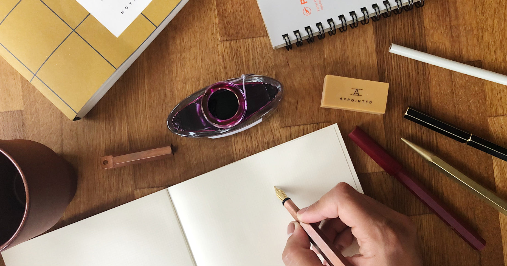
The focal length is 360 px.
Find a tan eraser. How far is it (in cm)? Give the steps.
Position in the image: (354, 95)
Endpoints: (322, 90), (386, 99)
Apparent size = sqrt((386 - 322)**2 + (99 - 90)**2) = 65 px
Real size ~ 5.2 cm
Distance from the camera = focal length * real size / apparent size = 360 * 5.2 / 65 = 28.8 cm
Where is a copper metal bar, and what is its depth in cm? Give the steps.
Position in the image: (135, 157)
Endpoints: (100, 163), (172, 150)
Apparent size = sqrt((172 - 100)**2 + (163 - 150)**2) = 73 px
Real size ~ 5.7 cm
Distance from the camera = focal length * real size / apparent size = 360 * 5.7 / 73 = 28.1 cm
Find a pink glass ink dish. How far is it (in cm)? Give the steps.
Position in the image: (226, 107)
Endpoints: (167, 126), (283, 89)
Apparent size = sqrt((283 - 167)**2 + (126 - 89)**2) = 122 px
Real size ~ 9.4 cm
Distance from the camera = focal length * real size / apparent size = 360 * 9.4 / 122 = 27.7 cm
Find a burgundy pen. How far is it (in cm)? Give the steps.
Position in the image: (416, 188)
Endpoints: (353, 131), (483, 248)
Apparent size = sqrt((483 - 353)**2 + (248 - 131)**2) = 175 px
Real size ~ 13.8 cm
Distance from the camera = focal length * real size / apparent size = 360 * 13.8 / 175 = 28.4 cm
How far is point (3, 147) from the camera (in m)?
0.232
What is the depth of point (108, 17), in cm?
27.7
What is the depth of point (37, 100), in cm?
29.6
